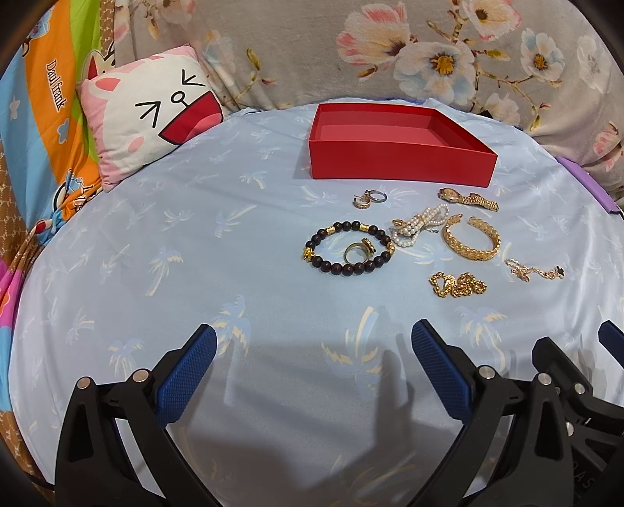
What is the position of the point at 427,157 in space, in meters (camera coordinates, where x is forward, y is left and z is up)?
(0.240, -0.134, 0.110)

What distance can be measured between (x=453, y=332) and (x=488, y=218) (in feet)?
0.504

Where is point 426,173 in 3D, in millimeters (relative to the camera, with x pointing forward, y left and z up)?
(255, -138, 96)

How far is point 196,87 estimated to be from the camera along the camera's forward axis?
1.432ft

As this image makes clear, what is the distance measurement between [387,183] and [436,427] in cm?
24.8

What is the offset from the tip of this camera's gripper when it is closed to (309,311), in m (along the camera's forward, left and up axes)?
(0.023, 0.001, -0.003)

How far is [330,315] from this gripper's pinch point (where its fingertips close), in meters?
0.023

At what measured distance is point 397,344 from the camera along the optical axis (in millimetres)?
130

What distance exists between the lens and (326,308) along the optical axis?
15.4 centimetres

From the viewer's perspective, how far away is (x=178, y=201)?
27.4 cm

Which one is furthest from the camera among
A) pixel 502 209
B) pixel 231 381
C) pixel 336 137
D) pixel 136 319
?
pixel 336 137

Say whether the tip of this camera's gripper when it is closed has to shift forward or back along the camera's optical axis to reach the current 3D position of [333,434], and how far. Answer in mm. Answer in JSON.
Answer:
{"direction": "back", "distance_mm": 34}

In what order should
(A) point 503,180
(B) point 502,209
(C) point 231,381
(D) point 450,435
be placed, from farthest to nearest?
(A) point 503,180
(B) point 502,209
(C) point 231,381
(D) point 450,435

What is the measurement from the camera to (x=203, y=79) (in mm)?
463

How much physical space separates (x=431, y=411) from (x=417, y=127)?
492mm

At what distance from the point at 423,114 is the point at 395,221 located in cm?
35.9

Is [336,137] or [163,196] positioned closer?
[163,196]

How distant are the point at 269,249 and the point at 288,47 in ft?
1.821

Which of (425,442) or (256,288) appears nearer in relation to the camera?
(425,442)

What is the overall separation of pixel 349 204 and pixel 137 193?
1.143 feet

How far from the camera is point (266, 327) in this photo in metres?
0.146

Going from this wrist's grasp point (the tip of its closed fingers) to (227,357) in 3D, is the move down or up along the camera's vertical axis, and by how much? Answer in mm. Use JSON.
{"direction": "down", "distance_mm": 29}

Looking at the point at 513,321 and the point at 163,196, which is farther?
the point at 163,196

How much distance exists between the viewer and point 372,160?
25.3 cm

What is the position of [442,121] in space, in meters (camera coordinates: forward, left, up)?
(0.357, -0.248, 0.251)

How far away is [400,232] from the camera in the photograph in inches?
7.63

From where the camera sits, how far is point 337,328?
0.142 meters
